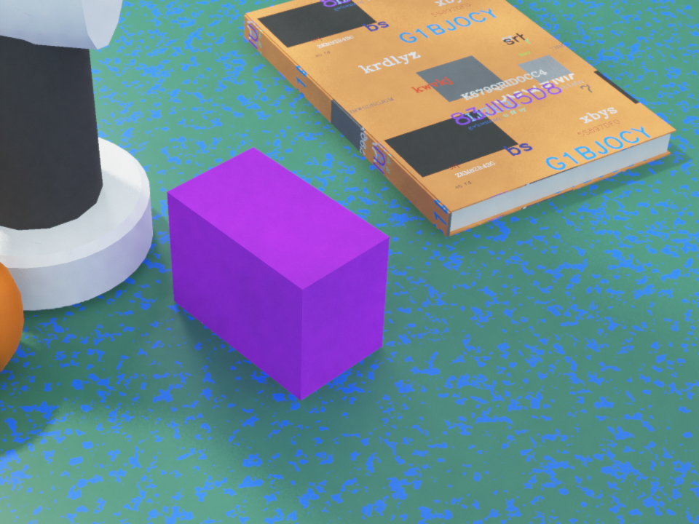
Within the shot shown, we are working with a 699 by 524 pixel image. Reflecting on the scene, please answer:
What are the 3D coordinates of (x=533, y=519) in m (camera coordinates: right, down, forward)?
(0.079, 0.110, 0.594)

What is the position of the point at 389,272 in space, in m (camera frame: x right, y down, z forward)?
(0.020, 0.005, 0.714)

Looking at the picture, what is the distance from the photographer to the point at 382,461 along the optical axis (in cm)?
61.6

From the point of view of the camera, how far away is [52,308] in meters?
0.679

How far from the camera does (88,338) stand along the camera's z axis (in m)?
0.670

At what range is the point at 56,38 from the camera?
60.2 centimetres

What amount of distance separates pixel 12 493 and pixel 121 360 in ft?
0.295

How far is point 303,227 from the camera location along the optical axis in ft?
2.070

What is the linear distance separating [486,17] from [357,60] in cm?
9.8

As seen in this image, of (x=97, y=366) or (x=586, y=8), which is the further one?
(x=586, y=8)

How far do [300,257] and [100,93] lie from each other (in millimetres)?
269

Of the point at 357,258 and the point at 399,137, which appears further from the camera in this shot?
the point at 399,137

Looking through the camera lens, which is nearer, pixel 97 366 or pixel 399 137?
pixel 97 366

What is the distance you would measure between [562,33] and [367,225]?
325 millimetres

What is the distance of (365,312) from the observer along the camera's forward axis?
645mm

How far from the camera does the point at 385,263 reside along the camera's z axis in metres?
0.636

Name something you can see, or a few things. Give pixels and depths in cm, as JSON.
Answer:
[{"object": "book", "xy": [459, 101], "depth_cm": 80.6}]

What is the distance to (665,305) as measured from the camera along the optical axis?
70.2 cm
